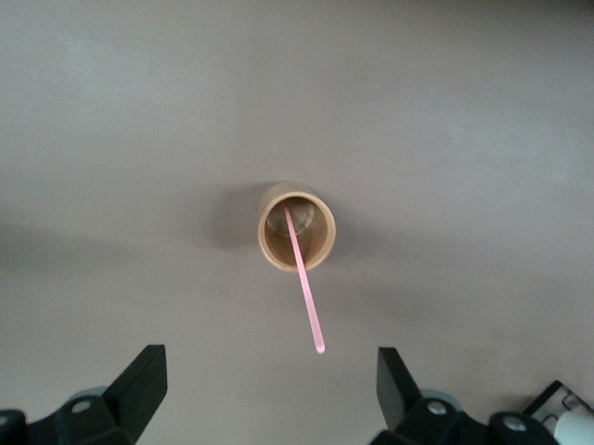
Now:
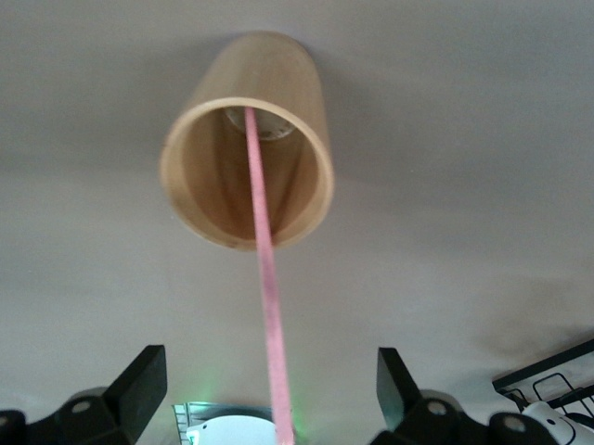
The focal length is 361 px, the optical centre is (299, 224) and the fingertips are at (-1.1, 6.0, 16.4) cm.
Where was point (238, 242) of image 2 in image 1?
[287, 266]
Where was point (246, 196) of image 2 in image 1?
[287, 249]
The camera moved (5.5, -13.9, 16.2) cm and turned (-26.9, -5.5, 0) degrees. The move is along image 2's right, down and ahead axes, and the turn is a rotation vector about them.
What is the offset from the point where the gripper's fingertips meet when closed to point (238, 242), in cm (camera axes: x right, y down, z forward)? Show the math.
Match in image 1: (287, 266)
Lens distortion: small
Without the rotation = (287, 266) rotated by (26.9, 5.5, 0) degrees = (323, 91)
Parallax in y = 91 - 242 = -151 px
Pixels from centre = 91 - 224 = -133 px
Depth = (focal length * move down - pixels from centre * move ahead) / parallax = (361 * (-13.9) - (-133) * 16.2) / (-151) = (-5017.9 - (-2154.6)) / (-151) = -2863.3 / (-151) = 19.0 cm
Right of the camera = (x - centre x) * depth / focal length = (238 - 299) * 19.0 / 361 = -3.2 cm
Down from the camera = (y - centre y) * depth / focal length = (242 - 224) * 19.0 / 361 = 0.9 cm
From the fingertips = (right, down, depth) - fingertips = (-3.2, 0.9, 19.0) - (-1.1, 6.0, 16.4) = (-2.1, -5.1, 2.6) cm
Between the fingers? no
